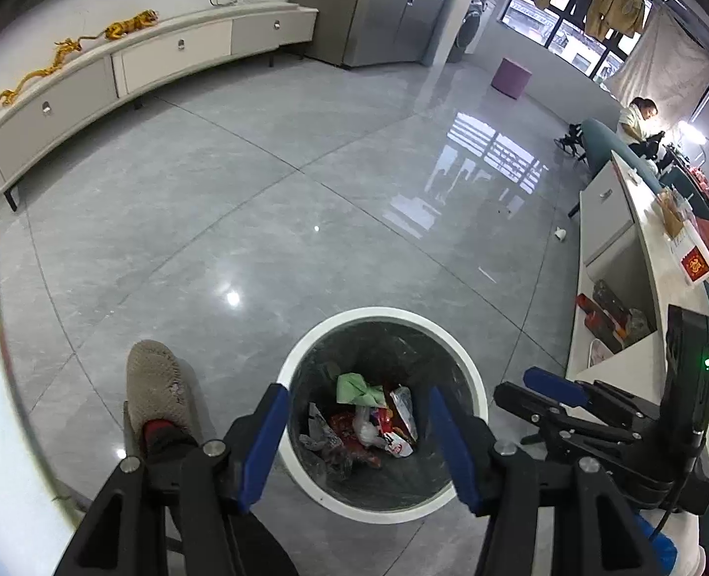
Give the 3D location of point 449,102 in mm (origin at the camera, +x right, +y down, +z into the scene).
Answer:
(569, -1153, 1545)

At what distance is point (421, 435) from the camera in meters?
0.417

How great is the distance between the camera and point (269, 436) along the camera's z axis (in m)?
0.087

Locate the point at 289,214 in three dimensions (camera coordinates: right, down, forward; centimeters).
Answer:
(-17.0, -19.5, 77.3)

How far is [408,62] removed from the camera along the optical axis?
1919mm

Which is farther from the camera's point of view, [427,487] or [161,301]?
[161,301]

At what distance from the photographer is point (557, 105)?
2.474 metres

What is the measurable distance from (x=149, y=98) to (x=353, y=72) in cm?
114.8

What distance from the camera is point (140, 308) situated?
1.809 feet

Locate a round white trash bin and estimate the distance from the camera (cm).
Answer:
(382,318), 36.7 cm

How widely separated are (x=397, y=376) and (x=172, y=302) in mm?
494

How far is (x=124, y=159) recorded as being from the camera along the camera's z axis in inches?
30.96

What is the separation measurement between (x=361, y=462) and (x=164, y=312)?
19.62 inches

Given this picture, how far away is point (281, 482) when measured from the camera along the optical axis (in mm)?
447

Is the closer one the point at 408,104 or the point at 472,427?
the point at 472,427

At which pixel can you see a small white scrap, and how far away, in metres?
[561,234], 1.030 metres

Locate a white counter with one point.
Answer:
(651, 254)

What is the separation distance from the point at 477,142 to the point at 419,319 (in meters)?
1.325

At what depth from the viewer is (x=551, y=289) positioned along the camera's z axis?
0.869 meters

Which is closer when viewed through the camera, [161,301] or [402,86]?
[161,301]

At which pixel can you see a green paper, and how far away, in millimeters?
[357, 390], 429 millimeters
